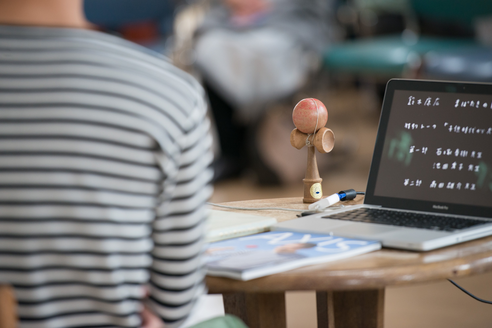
the laptop keyboard near (407, 220) depth from viewpoint (m) = 1.39
viewer distance to the blue magazine cover near (279, 253) (m) = 1.27
the blue magazine cover near (279, 253) length (m) = 0.24
